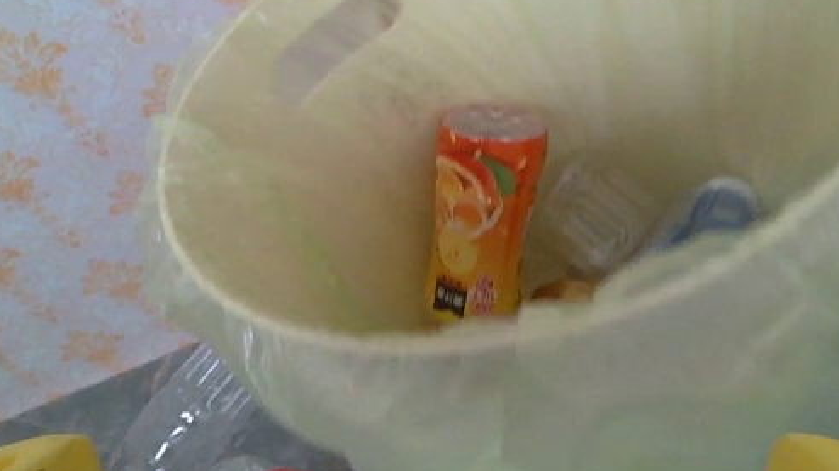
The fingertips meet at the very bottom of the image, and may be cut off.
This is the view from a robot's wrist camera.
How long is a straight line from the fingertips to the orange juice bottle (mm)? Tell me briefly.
approx 287 mm
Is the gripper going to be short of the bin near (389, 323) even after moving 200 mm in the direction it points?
yes
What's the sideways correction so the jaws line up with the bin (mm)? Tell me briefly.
Should be 24 mm to the left.
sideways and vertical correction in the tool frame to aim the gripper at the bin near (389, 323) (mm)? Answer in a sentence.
Go 24 mm to the left and 155 mm down.
